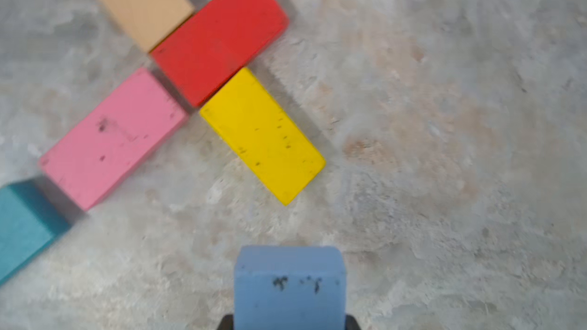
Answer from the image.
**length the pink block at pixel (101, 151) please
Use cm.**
Approximately 6.2 centimetres

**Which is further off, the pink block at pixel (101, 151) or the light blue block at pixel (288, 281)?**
The pink block

